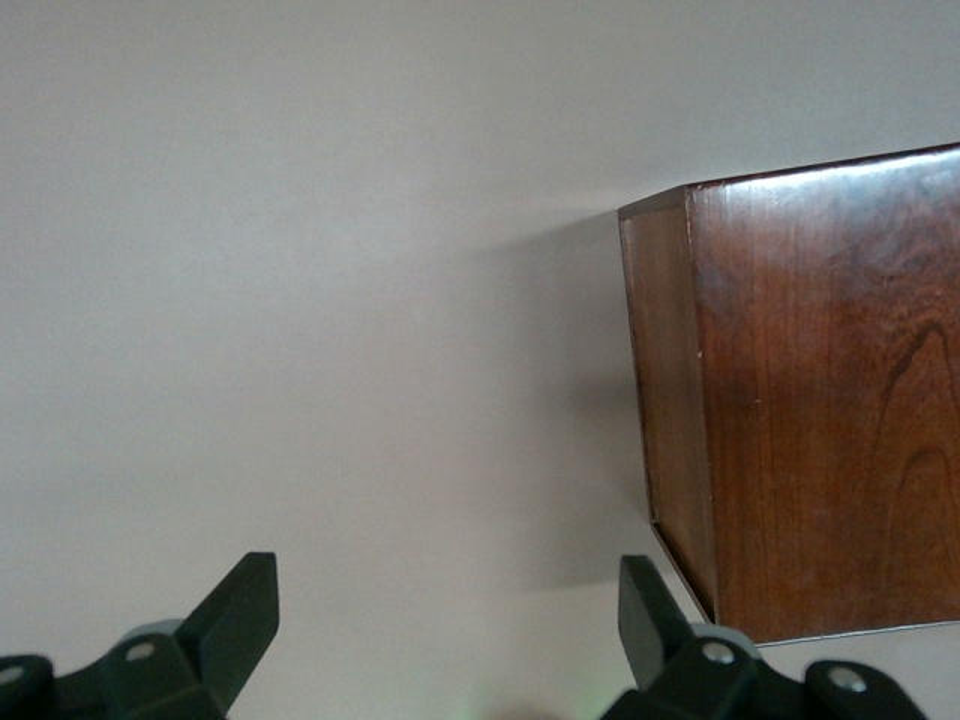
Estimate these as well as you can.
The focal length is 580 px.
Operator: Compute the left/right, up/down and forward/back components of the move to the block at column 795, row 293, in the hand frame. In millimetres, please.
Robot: right: 218 mm, then up: 91 mm, then forward: 232 mm
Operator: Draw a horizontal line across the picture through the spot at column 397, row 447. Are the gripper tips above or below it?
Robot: below
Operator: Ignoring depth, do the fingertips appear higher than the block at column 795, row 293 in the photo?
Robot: no
